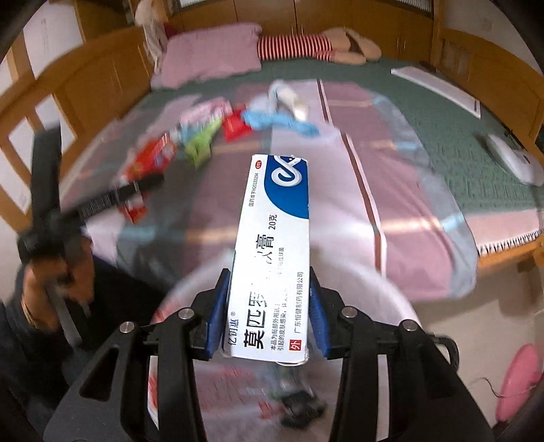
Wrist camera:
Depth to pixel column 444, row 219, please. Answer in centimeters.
24.2 cm
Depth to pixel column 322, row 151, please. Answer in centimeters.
36.1 cm
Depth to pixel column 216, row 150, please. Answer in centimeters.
40.4 cm
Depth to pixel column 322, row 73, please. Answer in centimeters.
66.1 cm
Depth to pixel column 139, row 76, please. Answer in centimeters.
75.6 cm
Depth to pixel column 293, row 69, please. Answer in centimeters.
72.1 cm
